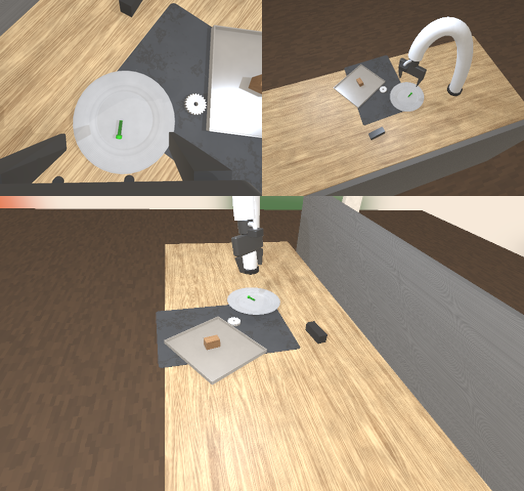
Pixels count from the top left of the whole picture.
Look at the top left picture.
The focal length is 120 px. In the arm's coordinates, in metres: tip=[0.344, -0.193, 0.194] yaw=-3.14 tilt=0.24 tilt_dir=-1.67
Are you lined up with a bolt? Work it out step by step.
Bolt: at (119, 131)
Going straight down, the gripper lands at: (127, 126)
Offset right in the picture ≈ -0.016 m
Offset up in the picture ≈ -0.007 m
Picture right, in the arm's axes = (cos(yaw), sin(yaw)) = (cos(-3.14), sin(-3.14)) = (-1.000, -0.002)
Picture up, in the arm's axes = (-sin(yaw), cos(yaw)) = (0.002, -1.000)
Move = offset right * picture right + offset up * picture up = -0.016 * (-1.000, -0.002) + (-0.007) * (0.002, -1.000) = (0.016, 0.007) m
New position = tip + move = (0.344, -0.193) + (0.016, 0.007) = (0.360, -0.186) m
Distance to move = sqrt(0.016^2 + 0.007^2) = 0.017 m
Lined up (within 0.02 m)? 0.017 < 0.02, so yes
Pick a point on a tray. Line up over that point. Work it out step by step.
Tray: at (234, 79)
Going straight down, the gripper lands at: (127, 126)
Offset right in the picture ≈ 0.243 m
Offset up in the picture ≈ 0.102 m
Picture right, in the arm's axes = (cos(yaw), sin(yaw)) = (cos(-3.14), sin(-3.14)) = (-1.000, -0.002)
Picture up, in the arm's axes = (-sin(yaw), cos(yaw)) = (0.002, -1.000)
Move = offset right * picture right + offset up * picture up = 0.243 * (-1.000, -0.002) + 0.102 * (0.002, -1.000) = (-0.243, -0.102) m
New position = tip + move = (0.344, -0.193) + (-0.243, -0.102) = (0.101, -0.295) m
Distance to move = sqrt((-0.243)^2 + (-0.102)^2) = 0.264 m
Lined up to begin with (within 0.02 m)? 0.264 >= 0.02, so no
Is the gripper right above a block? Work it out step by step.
Block: at (132, 0)
Going straight down, the gripper lands at: (127, 126)
Offset right in the picture ≈ 0.010 m
Offset up in the picture ≈ 0.276 m
Picture right, in the arm's axes = (cos(yaw), sin(yaw)) = (cos(-3.14), sin(-3.14)) = (-1.000, -0.002)
Picture up, in the arm's axes = (-sin(yaw), cos(yaw)) = (0.002, -1.000)
Move = offset right * picture right + offset up * picture up = 0.010 * (-1.000, -0.002) + 0.276 * (0.002, -1.000) = (-0.009, -0.276) m
New position = tip + move = (0.344, -0.193) + (-0.009, -0.276) = (0.335, -0.469) m
Distance to move = sqrt((-0.009)^2 + (-0.276)^2) = 0.276 m
Lined up (within 0.02 m)? 0.276 >= 0.02, so no
